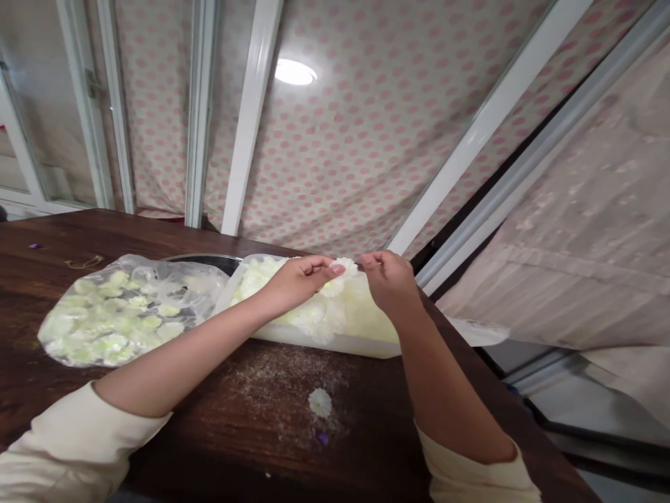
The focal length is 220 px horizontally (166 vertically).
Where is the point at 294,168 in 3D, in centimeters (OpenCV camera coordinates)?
(-13.8, -36.5, 71.1)

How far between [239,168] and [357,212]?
1.455ft

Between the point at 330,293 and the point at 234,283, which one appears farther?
the point at 234,283

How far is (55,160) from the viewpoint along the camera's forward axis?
61.5 cm

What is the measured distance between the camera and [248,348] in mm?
329

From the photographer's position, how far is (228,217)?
0.71 meters

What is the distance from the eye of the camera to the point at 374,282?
29.1 centimetres

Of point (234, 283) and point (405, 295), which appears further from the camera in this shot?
point (234, 283)

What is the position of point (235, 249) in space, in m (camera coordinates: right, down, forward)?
(-0.373, -0.013, 0.756)

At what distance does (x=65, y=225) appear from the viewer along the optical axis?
468 mm

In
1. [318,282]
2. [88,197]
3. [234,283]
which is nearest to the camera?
[318,282]

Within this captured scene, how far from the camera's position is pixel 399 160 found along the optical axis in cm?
73.4

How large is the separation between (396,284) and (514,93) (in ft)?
2.40

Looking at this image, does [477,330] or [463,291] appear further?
[463,291]

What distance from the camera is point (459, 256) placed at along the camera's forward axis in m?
0.84

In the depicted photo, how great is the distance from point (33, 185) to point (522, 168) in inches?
63.99

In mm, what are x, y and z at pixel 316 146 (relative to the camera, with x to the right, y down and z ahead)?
(-63, -431, 680)

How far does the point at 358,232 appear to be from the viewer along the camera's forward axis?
2.801ft

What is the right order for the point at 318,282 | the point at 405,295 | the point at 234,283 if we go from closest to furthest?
the point at 318,282, the point at 405,295, the point at 234,283

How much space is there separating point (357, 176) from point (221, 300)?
64.2cm

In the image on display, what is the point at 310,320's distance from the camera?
1.025 ft

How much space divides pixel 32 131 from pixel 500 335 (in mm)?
1747

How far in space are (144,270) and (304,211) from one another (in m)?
0.58
